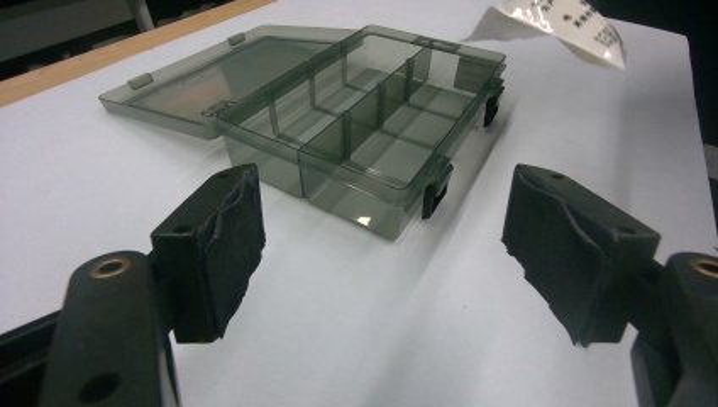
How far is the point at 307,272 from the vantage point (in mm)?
194

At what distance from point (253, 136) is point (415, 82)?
175 millimetres

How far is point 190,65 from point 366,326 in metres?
0.317

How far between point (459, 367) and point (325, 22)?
1.442 feet

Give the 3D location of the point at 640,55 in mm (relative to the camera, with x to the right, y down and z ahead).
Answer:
(326, -172, 421)

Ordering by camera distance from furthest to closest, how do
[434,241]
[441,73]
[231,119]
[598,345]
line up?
[441,73] > [231,119] > [434,241] > [598,345]

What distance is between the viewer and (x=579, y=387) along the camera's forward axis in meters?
0.155

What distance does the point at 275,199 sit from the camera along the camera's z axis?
232mm

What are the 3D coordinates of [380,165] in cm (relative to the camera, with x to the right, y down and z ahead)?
(1.5, -2.7, 25.8)

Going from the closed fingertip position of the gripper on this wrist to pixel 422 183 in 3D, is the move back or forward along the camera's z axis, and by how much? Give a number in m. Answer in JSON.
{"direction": "forward", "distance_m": 0.086}

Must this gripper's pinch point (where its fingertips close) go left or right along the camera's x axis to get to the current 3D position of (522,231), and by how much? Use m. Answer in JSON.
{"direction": "right", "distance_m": 0.033}

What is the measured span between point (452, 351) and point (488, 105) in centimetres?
19.2

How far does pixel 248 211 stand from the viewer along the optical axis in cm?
9.6

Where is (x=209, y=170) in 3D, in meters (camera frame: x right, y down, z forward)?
(-0.103, -0.023, 0.251)

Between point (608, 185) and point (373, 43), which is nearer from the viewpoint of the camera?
point (608, 185)

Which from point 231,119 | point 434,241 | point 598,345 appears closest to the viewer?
point 598,345

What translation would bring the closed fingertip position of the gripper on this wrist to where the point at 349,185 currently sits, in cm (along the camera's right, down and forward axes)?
(-1.5, -1.1, 7.9)

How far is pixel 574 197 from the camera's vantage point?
0.278 feet

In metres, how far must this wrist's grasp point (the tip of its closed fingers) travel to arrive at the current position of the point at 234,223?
0.046

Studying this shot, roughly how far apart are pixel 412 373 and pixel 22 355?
0.438ft

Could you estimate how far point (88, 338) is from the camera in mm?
54

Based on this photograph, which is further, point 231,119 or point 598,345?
point 231,119

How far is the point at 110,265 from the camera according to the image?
72mm

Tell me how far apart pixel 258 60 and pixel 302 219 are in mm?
231

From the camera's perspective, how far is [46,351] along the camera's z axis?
0.205 feet

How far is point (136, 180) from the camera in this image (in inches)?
9.51

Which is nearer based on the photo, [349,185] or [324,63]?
[349,185]
